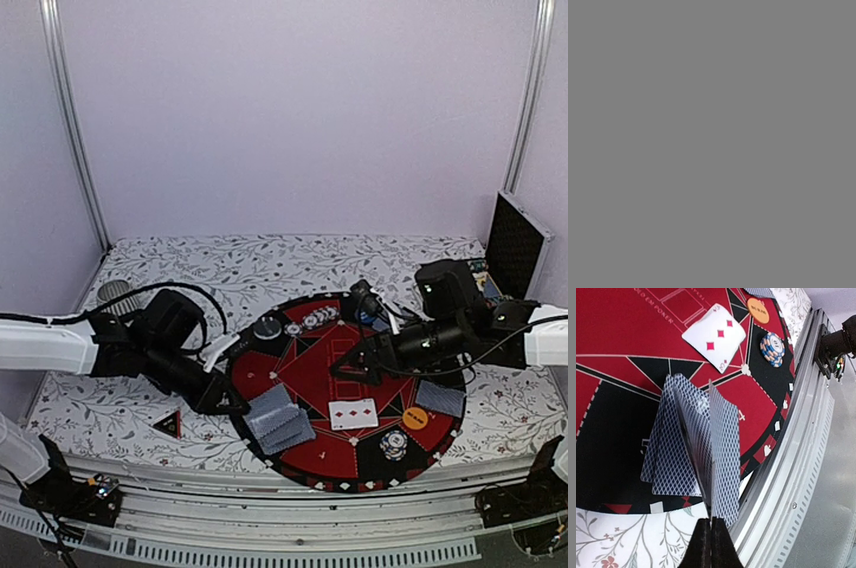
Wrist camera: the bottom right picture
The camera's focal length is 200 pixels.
| pixel column 806, row 372 depth value | 0.346 m. |
| pixel column 757, row 520 range from camera | 0.228 m. |
| deeper of pixel column 740, row 532 and pixel column 594, row 377 | Pixel column 740, row 532. |
